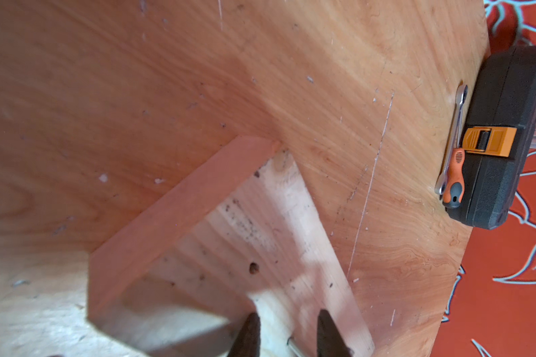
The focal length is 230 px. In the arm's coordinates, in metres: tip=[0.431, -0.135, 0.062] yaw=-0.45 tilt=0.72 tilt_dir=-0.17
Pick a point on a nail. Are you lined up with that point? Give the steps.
Nail: pixel (300, 355)
Going straight down, the gripper lands at: (274, 310)
Error right in the image ≈ 0.015 m
Error up in the image ≈ -0.035 m
Image right, in the arm's axes = (cos(yaw), sin(yaw)) = (cos(-0.45), sin(-0.45)) = (0.900, -0.435)
Image up, in the arm's axes = (-sin(yaw), cos(yaw)) = (0.435, 0.900)
Move = error right × image right + error up × image up = 0.015 × (0.900, -0.435) + (-0.035) × (0.435, 0.900) = (-0.002, -0.038) m
New position = tip + move = (0.431, -0.135) + (-0.002, -0.038) = (0.429, -0.173) m
Length of the move = √((-0.002)² + (-0.038)²) = 0.038 m
Lined up (within 0.02 m)? 0.038 ≥ 0.02, so no
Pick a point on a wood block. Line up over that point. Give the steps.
Wood block: pixel (275, 226)
Going straight down, the gripper lands at: (274, 310)
Error right in the image ≈ 0.001 m
Error up in the image ≈ 0.038 m
Image right, in the arm's axes = (cos(yaw), sin(yaw)) = (cos(-0.45), sin(-0.45)) = (0.900, -0.435)
Image up, in the arm's axes = (-sin(yaw), cos(yaw)) = (0.435, 0.900)
Move = error right × image right + error up × image up = 0.001 × (0.900, -0.435) + 0.038 × (0.435, 0.900) = (0.017, 0.034) m
New position = tip + move = (0.431, -0.135) + (0.017, 0.034) = (0.448, -0.101) m
Length of the move = √(0.017² + 0.034²) = 0.038 m
Lined up before the move (within 0.02 m)? 0.038 ≥ 0.02, so no
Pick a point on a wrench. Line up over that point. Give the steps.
Wrench: pixel (456, 133)
Going straight down, the gripper lands at: (274, 310)
Error right in the image ≈ 0.343 m
Error up in the image ≈ 0.064 m
Image right, in the arm's axes = (cos(yaw), sin(yaw)) = (cos(-0.45), sin(-0.45)) = (0.900, -0.435)
Image up, in the arm's axes = (-sin(yaw), cos(yaw)) = (0.435, 0.900)
Move = error right × image right + error up × image up = 0.343 × (0.900, -0.435) + 0.064 × (0.435, 0.900) = (0.337, -0.092) m
New position = tip + move = (0.431, -0.135) + (0.337, -0.092) = (0.768, -0.227) m
Length of the move = √(0.337² + (-0.092)²) = 0.349 m
Lined up before the move (within 0.02 m)? 0.349 ≥ 0.02, so no
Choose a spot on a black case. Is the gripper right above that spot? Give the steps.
Black case: pixel (508, 105)
Going straight down, the gripper lands at: (274, 310)
Error right in the image ≈ 0.404 m
Error up in the image ≈ 0.099 m
Image right, in the arm's axes = (cos(yaw), sin(yaw)) = (cos(-0.45), sin(-0.45)) = (0.900, -0.435)
Image up, in the arm's axes = (-sin(yaw), cos(yaw)) = (0.435, 0.900)
Move = error right × image right + error up × image up = 0.404 × (0.900, -0.435) + 0.099 × (0.435, 0.900) = (0.407, -0.087) m
New position = tip + move = (0.431, -0.135) + (0.407, -0.087) = (0.838, -0.222) m
Length of the move = √(0.407² + (-0.087)²) = 0.416 m
Lined up (within 0.02 m)? 0.416 ≥ 0.02, so no
